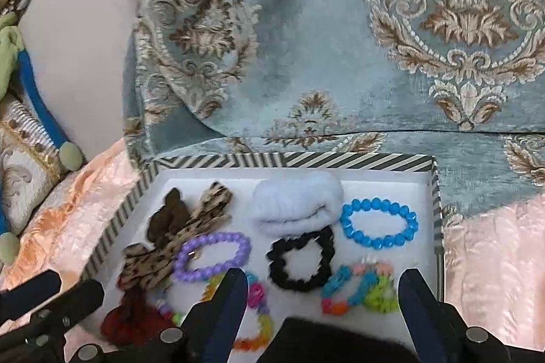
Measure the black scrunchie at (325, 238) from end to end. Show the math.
Real size ≈ 5.6 cm
Edges: (269, 271), (334, 254)
Apparent size = sqrt((334 - 269)^2 + (271 - 254)^2) = 67 px
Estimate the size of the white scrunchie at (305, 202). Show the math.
Real size ≈ 8.0 cm
Edges: (252, 212), (343, 197)
Apparent size = sqrt((343 - 252)^2 + (212 - 197)^2) = 92 px
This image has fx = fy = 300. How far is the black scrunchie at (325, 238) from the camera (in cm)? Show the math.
Distance from the camera = focal length * real size / apparent size = 300 * 5.6 / 67 = 25.1 cm
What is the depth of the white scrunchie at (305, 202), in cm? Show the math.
Distance from the camera = focal length * real size / apparent size = 300 * 8.0 / 92 = 26.1 cm
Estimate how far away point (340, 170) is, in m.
0.297
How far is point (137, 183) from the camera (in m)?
0.319
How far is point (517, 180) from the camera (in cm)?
24.4
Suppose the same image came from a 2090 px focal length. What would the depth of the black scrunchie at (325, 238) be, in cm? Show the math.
Distance from the camera = focal length * real size / apparent size = 2090 * 5.6 / 67 = 174.7 cm
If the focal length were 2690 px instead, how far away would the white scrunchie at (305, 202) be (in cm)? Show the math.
Distance from the camera = focal length * real size / apparent size = 2690 * 8.0 / 92 = 233.9 cm
